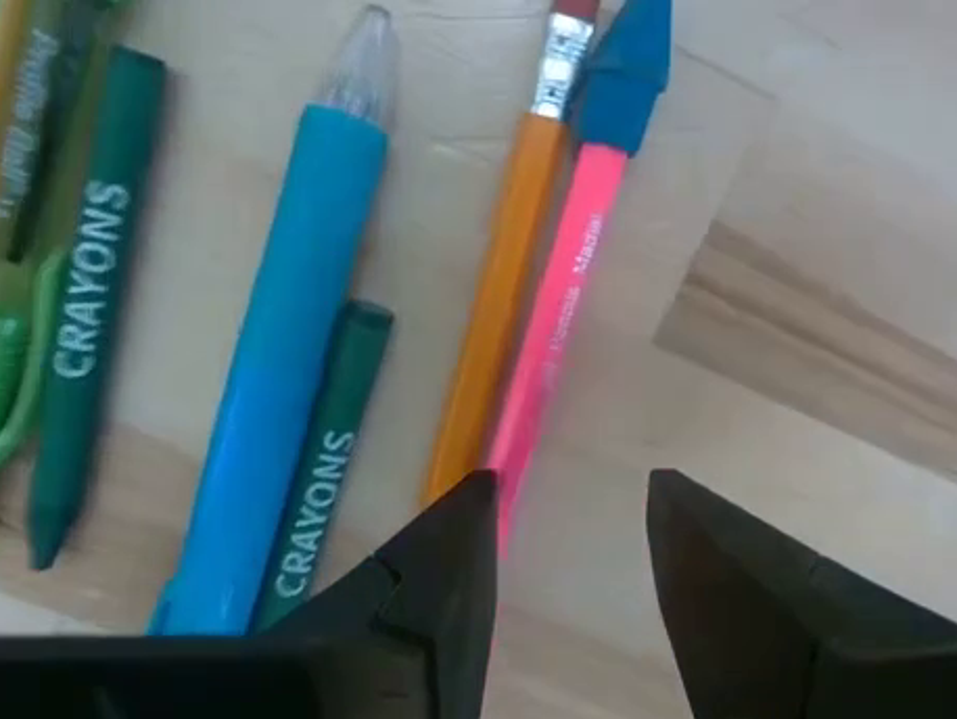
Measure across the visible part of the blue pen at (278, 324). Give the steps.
Real size ≈ 1.3 cm
Edges: (246, 315), (328, 339)
Size in pixels = √((328 − 246)² + (339 − 315)²) = 85 px
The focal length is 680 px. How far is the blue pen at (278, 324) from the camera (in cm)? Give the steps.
Depth = focal length × real size / size in pixels = 680 × 1.3 / 85 = 10.4 cm
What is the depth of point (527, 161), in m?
0.105
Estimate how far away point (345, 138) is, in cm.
10.0
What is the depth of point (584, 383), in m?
0.117
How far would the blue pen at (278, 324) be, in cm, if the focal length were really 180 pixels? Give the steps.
Depth = focal length × real size / size in pixels = 180 × 1.3 / 85 = 2.8 cm
